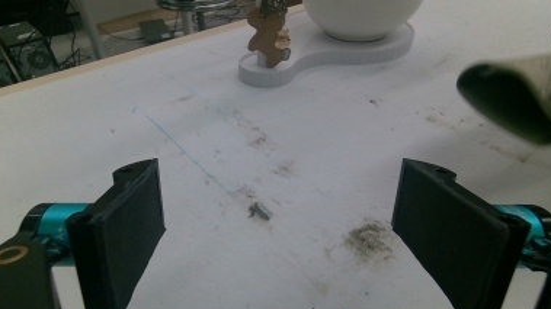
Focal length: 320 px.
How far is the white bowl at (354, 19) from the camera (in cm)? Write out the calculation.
Real size ≈ 9.7 cm
Edges: (313, 20), (406, 20)
Apparent size = 406 − 313 = 93 px
Distance = focal length × real size / apparent size = 320 × 9.7 / 93 = 33.4 cm
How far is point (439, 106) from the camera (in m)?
0.281
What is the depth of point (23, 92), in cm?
32.0
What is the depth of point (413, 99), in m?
0.292
